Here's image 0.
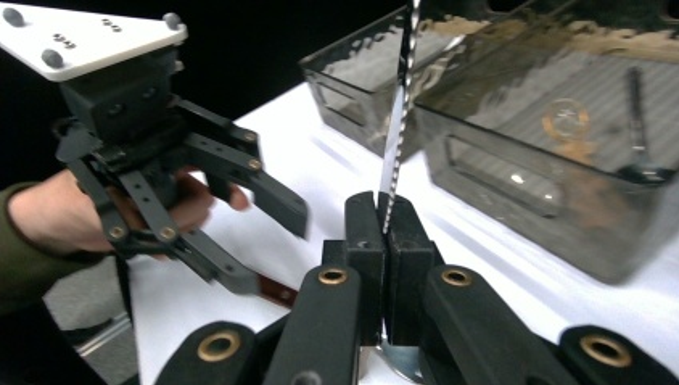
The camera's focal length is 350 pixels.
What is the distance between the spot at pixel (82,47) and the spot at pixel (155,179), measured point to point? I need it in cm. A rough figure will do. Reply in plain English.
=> The direct distance between the spot at pixel (82,47) and the spot at pixel (155,179) works out to 7 cm.
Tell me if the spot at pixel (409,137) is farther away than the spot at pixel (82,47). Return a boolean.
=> true
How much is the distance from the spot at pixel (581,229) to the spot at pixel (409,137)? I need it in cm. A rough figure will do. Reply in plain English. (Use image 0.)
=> The direct distance between the spot at pixel (581,229) and the spot at pixel (409,137) works out to 16 cm.
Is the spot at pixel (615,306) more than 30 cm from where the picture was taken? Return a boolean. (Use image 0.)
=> false
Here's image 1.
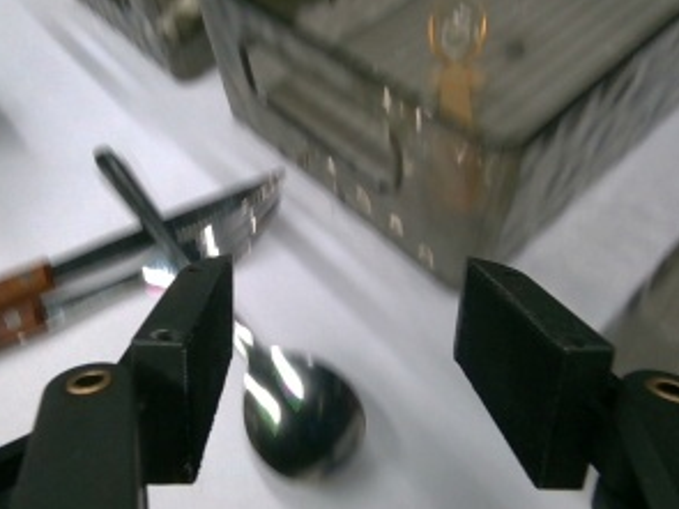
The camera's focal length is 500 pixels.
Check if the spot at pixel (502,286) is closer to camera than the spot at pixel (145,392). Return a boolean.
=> false
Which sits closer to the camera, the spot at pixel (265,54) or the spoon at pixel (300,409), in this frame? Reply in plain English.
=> Between the spot at pixel (265,54) and the spoon at pixel (300,409), the one more in the foreground is the spoon at pixel (300,409).
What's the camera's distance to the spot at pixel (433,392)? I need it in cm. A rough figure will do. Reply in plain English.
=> The scene depth at the spot at pixel (433,392) is 17 cm.
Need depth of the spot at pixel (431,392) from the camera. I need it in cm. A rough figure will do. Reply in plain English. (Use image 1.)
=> The spot at pixel (431,392) lies at roughly 17 cm from the camera.
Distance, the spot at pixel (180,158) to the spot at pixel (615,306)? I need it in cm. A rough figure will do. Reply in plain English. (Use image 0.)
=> The straight-line distance between the spot at pixel (180,158) and the spot at pixel (615,306) is 25 cm.
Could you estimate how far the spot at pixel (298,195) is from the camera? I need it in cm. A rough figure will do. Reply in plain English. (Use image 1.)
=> The depth of the spot at pixel (298,195) is 22 cm.
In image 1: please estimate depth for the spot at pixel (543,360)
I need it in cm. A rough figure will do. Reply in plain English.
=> The distance from the camera to the spot at pixel (543,360) is 8 cm.
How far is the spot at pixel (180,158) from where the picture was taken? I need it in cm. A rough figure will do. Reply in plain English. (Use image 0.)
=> Seen from the camera, the spot at pixel (180,158) lies at a depth of 21 cm.
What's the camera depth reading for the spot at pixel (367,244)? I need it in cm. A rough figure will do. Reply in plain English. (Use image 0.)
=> The camera is separated from the spot at pixel (367,244) by 8 cm.
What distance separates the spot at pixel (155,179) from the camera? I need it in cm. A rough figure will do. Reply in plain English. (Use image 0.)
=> The z-distance from the camera to the spot at pixel (155,179) is 20 cm.
